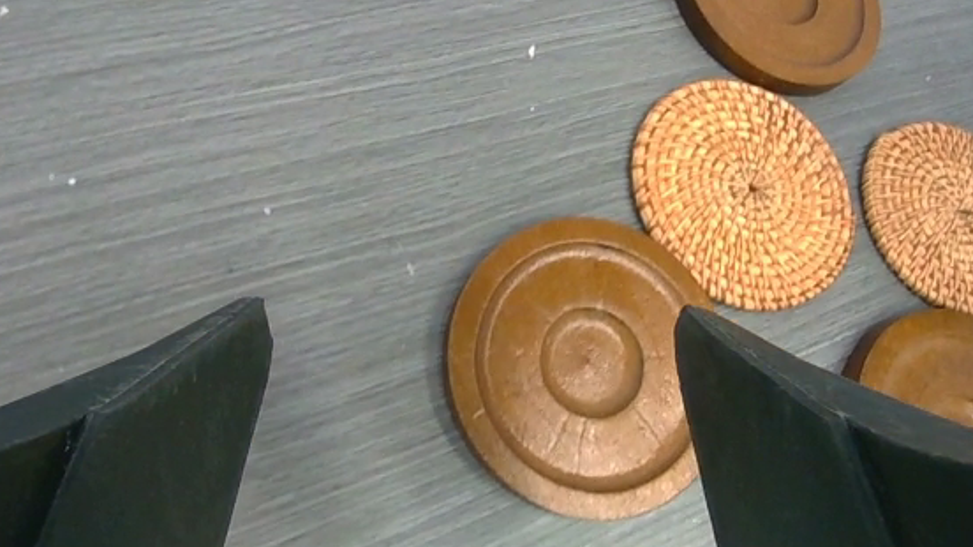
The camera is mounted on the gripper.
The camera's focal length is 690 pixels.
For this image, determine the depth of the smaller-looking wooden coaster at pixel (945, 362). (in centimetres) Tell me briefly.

Maybe 28.8 cm.

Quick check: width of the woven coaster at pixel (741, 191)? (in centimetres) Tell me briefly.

Approximately 10.7 cm.

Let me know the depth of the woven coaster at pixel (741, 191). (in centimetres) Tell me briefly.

Roughly 29.6 cm from the viewpoint.

